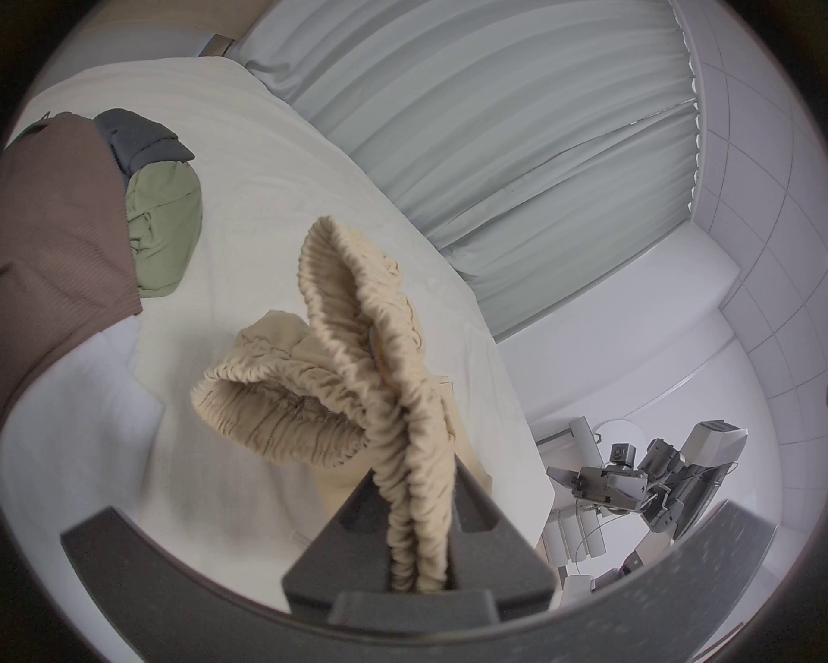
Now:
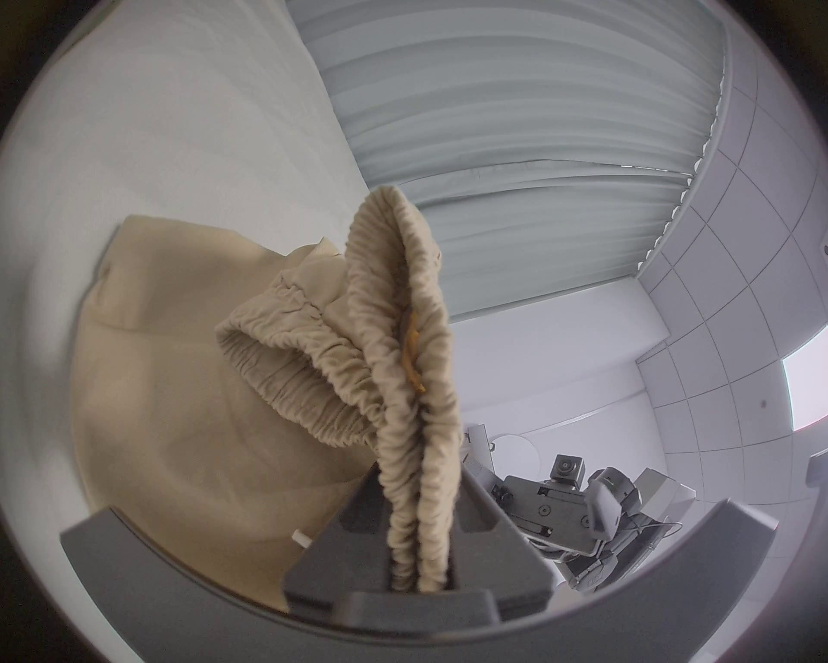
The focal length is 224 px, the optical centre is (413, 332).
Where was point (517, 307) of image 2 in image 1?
[588, 290]
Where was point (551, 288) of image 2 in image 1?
[614, 262]
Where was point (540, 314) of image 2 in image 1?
[612, 290]
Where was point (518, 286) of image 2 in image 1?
[582, 272]
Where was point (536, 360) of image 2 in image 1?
[620, 338]
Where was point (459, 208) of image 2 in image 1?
[505, 224]
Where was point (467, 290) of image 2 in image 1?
[536, 291]
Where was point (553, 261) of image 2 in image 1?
[607, 236]
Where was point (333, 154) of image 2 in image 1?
[396, 228]
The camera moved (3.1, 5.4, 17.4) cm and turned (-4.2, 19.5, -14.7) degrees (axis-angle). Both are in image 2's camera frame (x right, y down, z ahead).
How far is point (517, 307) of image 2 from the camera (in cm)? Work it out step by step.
Match in image 1: (588, 290)
Lens distortion: too large to triangulate
Depth by eye ≈ 207.8 cm
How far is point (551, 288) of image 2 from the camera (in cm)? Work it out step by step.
Match in image 1: (614, 262)
Lens distortion: too large to triangulate
Depth by eye ≈ 188.5 cm
